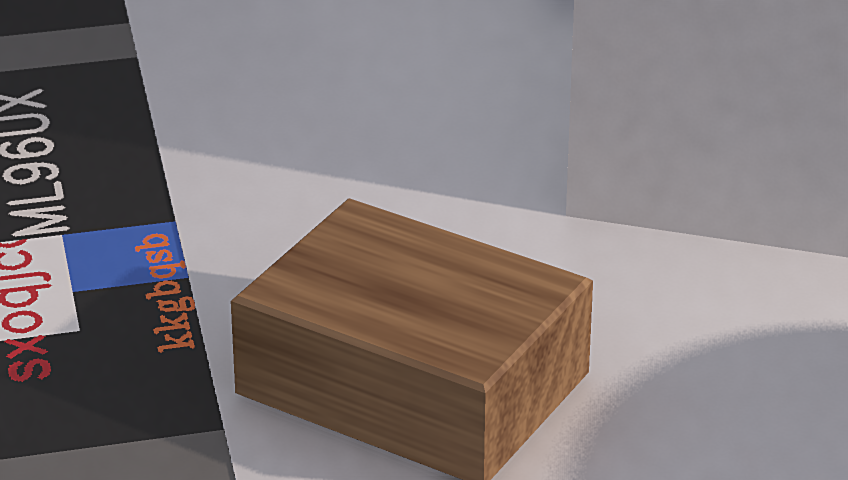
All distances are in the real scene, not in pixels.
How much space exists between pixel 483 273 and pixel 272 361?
0.047 meters

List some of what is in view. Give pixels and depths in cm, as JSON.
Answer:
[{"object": "block", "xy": [413, 339], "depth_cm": 50.7}]

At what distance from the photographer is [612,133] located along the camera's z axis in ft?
1.886

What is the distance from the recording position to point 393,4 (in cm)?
67.3

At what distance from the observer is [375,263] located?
20.84 inches

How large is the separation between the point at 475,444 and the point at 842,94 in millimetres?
119

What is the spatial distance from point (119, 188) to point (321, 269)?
9.1 cm

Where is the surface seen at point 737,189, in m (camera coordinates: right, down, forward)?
(0.070, -0.011, 0.574)

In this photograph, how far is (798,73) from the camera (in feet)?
1.819

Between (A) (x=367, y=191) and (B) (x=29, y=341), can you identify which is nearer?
(B) (x=29, y=341)

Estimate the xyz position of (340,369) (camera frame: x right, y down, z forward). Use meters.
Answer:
(-0.017, 0.026, 0.513)

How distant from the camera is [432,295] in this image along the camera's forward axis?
520 mm

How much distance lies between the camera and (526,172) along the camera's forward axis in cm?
60.6

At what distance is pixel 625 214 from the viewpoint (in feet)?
1.922

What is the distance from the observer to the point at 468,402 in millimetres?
498

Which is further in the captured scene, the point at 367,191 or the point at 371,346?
the point at 367,191

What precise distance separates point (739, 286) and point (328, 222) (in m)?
0.094

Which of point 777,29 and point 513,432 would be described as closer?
point 513,432
